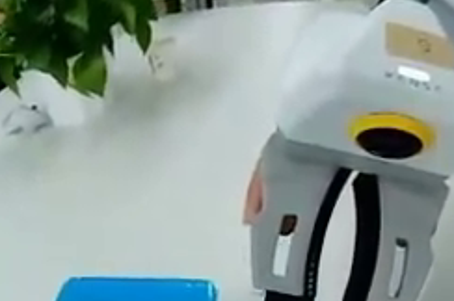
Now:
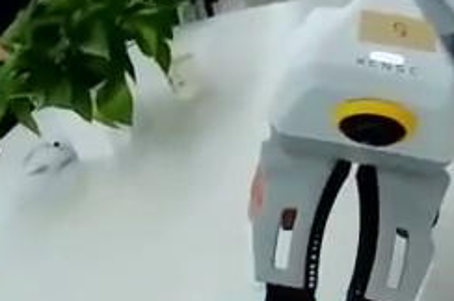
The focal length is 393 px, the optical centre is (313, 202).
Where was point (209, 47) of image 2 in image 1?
[201, 36]
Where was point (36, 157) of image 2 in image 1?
[14, 118]
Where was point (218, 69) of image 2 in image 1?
[198, 55]
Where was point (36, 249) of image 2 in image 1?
out of view
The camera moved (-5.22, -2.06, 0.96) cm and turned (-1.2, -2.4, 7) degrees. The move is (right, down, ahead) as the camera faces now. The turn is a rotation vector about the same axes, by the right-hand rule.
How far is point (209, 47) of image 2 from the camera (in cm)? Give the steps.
Match in image 1: (201, 36)
Lens distortion: too large to triangulate
Depth ≈ 108.7 cm
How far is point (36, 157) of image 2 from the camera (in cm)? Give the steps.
Match in image 1: (14, 118)
Lens distortion: too large to triangulate
Depth ≈ 61.1 cm
